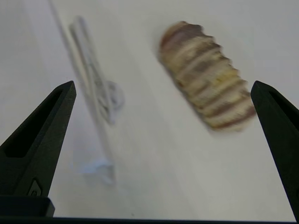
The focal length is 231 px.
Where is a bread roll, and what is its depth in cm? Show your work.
Location: (205, 93)
Opposite edges: (169, 27), (243, 127)
Size in pixels = sqrt((243 - 169)**2 + (127 - 27)**2) = 124 px
Actual size ~ 15.7 cm
Distance = focal length * actual size / size in pixels = 231 * 15.7 / 124 = 29.2 cm
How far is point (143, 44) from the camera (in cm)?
33.1
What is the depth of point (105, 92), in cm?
30.1
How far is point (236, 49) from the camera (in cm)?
34.7
